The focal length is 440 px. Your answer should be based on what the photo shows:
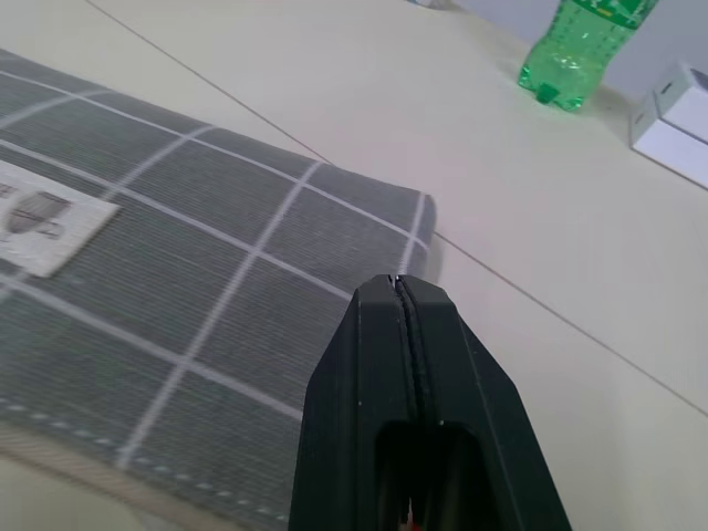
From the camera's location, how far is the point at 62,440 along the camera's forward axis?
90 millimetres

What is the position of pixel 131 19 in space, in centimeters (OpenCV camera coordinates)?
(-13.7, -15.4, 27.1)

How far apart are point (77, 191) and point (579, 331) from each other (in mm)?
192

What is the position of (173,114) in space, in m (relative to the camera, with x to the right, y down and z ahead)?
(-0.073, -0.062, 0.179)

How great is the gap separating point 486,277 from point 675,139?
9.97 inches

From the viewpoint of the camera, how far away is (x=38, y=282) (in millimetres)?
106

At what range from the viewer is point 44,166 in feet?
0.436

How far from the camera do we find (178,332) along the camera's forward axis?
0.356 feet

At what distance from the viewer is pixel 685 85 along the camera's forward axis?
0.323 m

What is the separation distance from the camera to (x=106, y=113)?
0.535 ft

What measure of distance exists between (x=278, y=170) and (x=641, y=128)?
327 millimetres

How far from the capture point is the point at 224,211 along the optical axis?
0.454 ft

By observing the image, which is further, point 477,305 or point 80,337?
point 477,305

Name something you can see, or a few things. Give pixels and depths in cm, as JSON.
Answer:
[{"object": "grey fabric", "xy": [166, 288], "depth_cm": 11.5}]

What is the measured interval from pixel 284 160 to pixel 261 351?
8.5 centimetres

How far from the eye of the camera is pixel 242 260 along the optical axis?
0.129 meters

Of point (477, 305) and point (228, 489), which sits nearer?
point (228, 489)

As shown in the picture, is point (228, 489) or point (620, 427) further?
point (620, 427)
